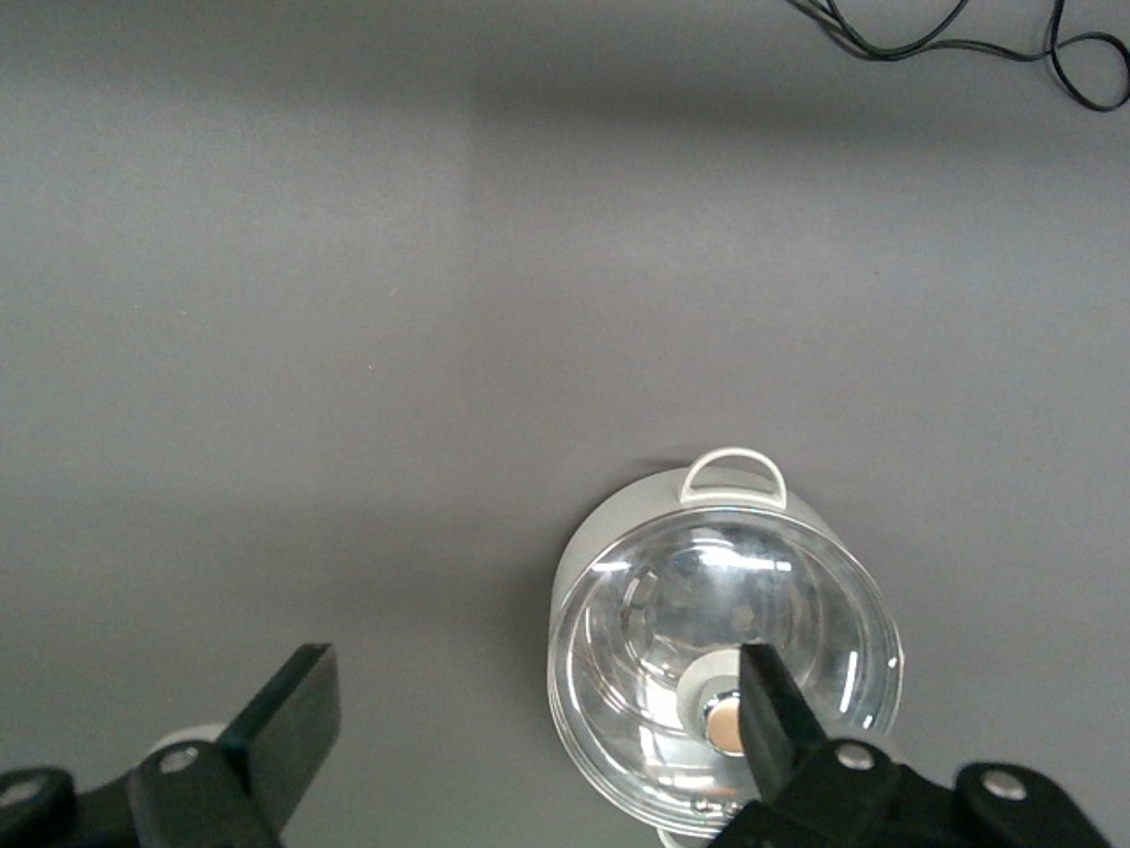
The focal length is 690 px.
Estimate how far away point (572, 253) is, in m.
0.556
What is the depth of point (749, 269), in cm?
55.4
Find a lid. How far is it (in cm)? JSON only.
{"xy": [654, 622], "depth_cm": 57.8}
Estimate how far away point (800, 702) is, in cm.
12.4
